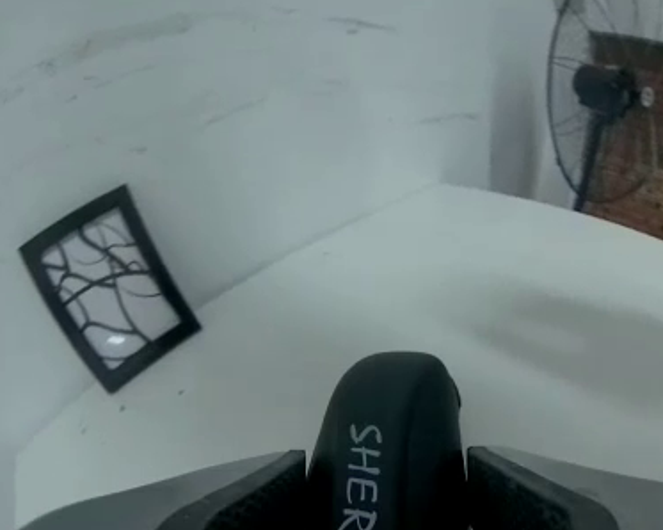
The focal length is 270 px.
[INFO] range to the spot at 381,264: 30.2 centimeters
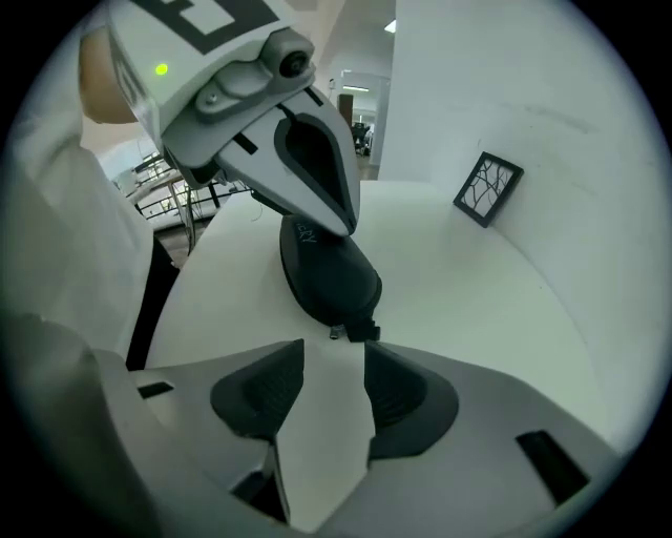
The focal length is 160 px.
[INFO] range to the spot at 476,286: 16.2 centimeters
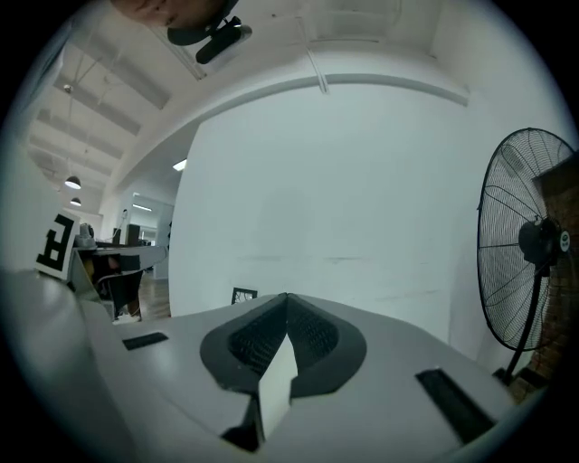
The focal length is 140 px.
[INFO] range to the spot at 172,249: 72.3 centimeters
